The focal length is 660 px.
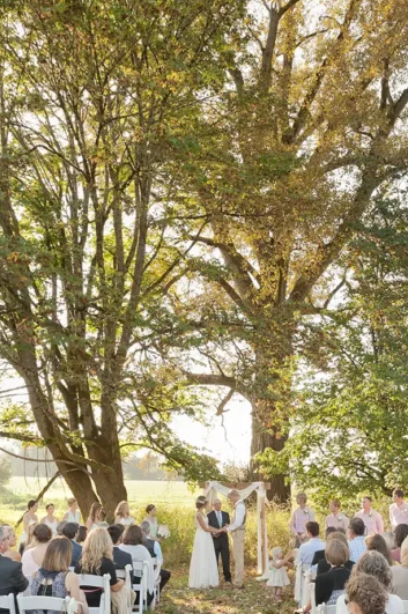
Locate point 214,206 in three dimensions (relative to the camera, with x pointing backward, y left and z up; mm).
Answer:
(-16127, -250, 2365)

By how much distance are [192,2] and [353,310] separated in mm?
9297

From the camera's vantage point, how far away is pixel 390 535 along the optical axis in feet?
33.9

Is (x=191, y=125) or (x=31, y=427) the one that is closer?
(x=191, y=125)

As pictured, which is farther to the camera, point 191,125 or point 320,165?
point 320,165

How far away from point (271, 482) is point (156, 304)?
8847 mm

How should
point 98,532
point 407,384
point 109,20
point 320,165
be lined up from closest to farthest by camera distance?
point 98,532 < point 109,20 < point 407,384 < point 320,165

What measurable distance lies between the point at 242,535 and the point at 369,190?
1029 centimetres

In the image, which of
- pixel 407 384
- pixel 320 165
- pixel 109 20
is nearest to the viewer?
pixel 109 20

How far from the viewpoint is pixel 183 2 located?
13658 millimetres

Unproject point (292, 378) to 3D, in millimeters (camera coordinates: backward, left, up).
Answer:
(-17508, -2371, -1923)

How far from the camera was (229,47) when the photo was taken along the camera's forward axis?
14271 millimetres

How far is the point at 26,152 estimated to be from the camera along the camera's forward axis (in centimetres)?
1386

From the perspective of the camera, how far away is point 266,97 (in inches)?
606

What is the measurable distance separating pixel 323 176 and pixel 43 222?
784 centimetres

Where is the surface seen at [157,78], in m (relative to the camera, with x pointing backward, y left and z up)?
(-13.63, 0.91, 4.49)

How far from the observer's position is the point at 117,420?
16152mm

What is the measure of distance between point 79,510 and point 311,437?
6220 mm

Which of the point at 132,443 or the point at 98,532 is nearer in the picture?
the point at 98,532

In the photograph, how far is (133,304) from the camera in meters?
14.1

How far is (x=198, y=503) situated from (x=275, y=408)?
5.07m

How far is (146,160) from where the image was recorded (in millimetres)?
14447

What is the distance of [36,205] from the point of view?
48.4ft
